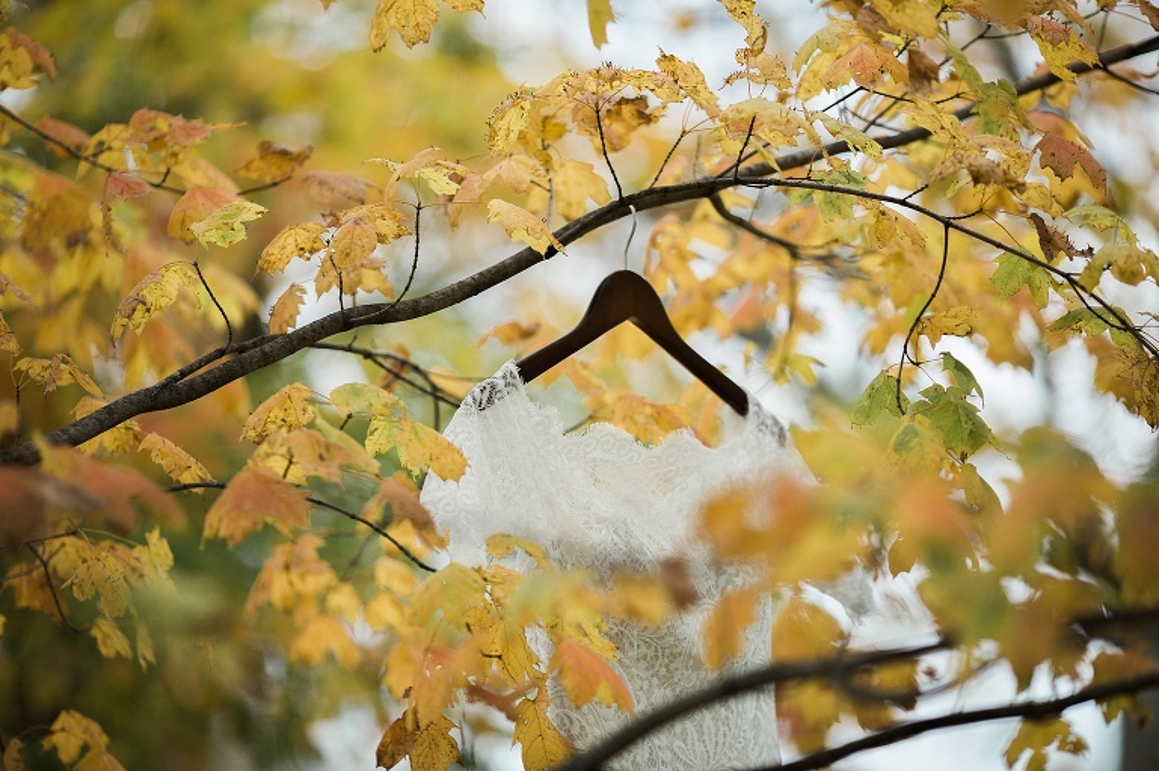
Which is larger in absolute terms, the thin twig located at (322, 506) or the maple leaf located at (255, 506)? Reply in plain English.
Larger one: the thin twig.
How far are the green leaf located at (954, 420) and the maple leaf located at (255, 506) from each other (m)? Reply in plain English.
I'd say 0.84 m.
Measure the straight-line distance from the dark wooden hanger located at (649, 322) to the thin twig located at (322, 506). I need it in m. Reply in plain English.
They're about 0.50 m apart.
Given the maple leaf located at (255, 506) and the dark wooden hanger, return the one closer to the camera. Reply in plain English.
The maple leaf sits closer.
